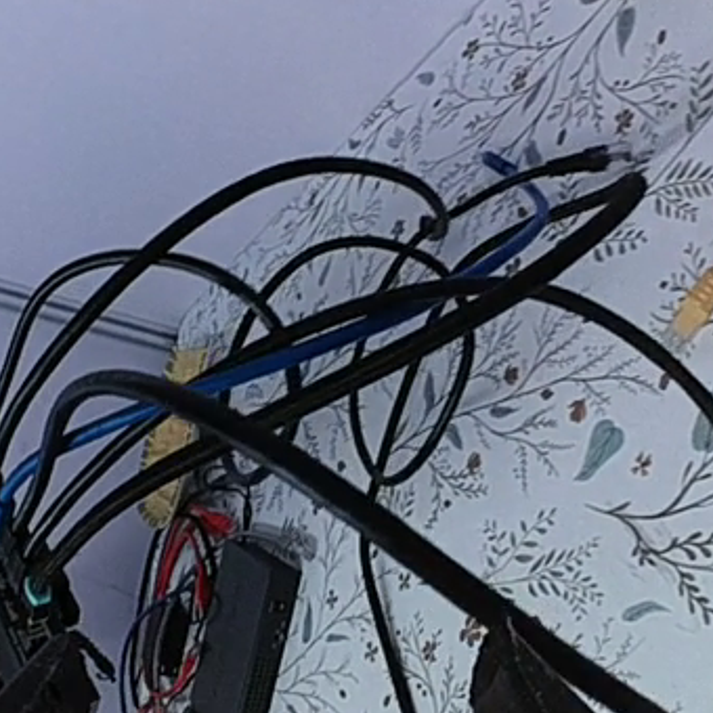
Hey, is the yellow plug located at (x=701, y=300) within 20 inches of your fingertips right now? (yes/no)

yes

